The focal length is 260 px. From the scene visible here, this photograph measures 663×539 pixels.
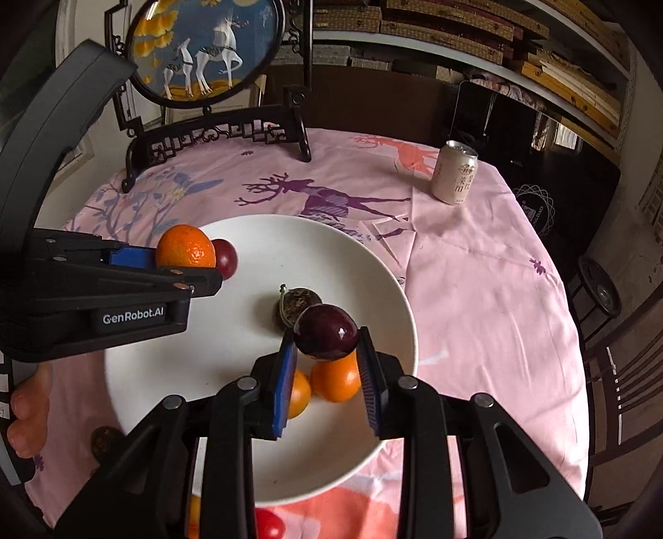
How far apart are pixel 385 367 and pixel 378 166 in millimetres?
407

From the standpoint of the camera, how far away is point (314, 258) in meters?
0.250

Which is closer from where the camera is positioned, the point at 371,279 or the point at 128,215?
the point at 371,279

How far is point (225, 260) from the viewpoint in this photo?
21.5cm

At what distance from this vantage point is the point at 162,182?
37.7 centimetres

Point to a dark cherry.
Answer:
[326,332]

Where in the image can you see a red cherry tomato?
(269, 525)

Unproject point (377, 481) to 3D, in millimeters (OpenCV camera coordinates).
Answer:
(34, 146, 129)

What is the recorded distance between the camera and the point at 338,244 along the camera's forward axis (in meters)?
0.244

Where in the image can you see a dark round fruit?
[106,442]

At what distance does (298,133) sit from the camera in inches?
16.53

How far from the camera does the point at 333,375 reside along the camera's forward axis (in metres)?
0.152

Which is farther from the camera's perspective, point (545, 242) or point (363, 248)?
point (545, 242)

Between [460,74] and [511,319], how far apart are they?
3.824 ft

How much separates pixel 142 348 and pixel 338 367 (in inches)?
6.73

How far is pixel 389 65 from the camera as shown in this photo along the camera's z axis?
844 mm

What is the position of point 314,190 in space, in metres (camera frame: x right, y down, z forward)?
(-0.020, -0.115, 0.352)

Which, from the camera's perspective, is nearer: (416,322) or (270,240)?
(416,322)

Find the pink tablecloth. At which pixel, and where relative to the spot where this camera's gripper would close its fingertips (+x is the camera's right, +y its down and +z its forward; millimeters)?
(477, 290), offset (160, -15, 112)

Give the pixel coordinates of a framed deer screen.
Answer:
(205, 46)

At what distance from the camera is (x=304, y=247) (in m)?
0.254

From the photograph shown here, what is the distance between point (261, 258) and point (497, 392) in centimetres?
25.8
